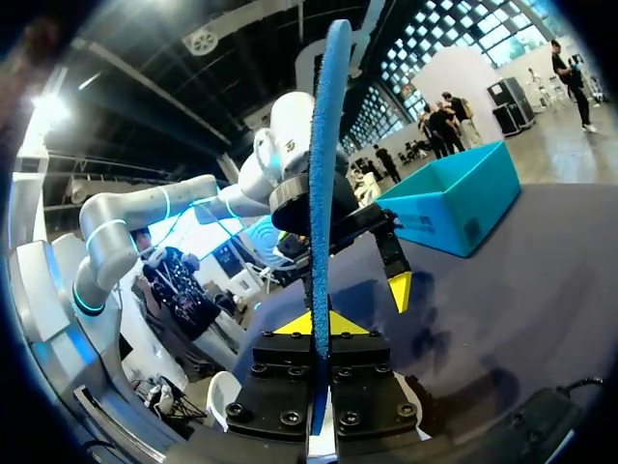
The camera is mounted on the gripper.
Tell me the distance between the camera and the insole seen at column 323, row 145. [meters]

0.062 m

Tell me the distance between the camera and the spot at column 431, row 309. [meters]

0.288 m

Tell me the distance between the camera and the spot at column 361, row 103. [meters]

6.589 m

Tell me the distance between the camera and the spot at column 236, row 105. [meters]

4.413 m

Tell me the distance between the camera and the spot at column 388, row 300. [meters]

0.390 m

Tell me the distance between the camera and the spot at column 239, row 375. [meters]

0.411 m

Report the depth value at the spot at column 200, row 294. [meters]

1.307 m

